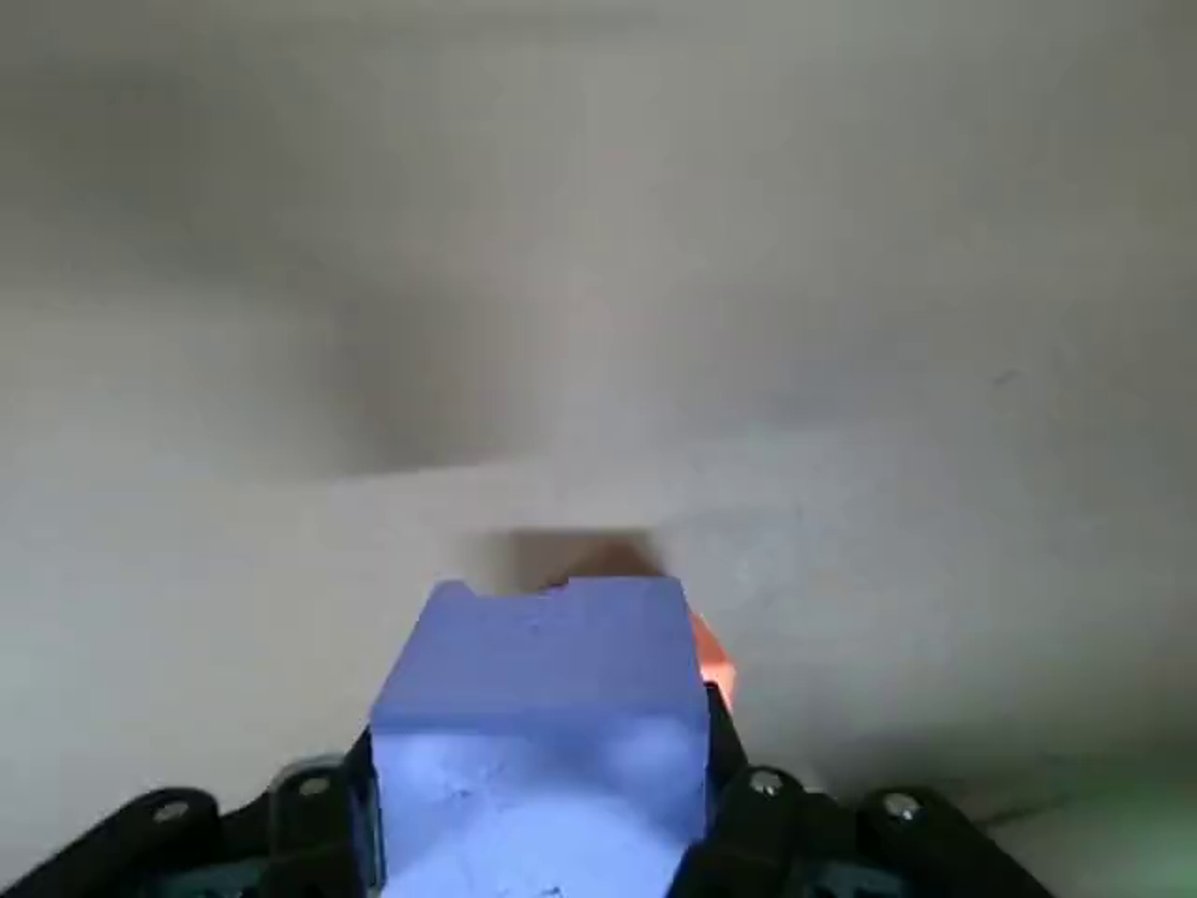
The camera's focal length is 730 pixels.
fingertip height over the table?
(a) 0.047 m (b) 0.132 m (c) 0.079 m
(b) 0.132 m
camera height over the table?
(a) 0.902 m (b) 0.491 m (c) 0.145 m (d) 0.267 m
(d) 0.267 m
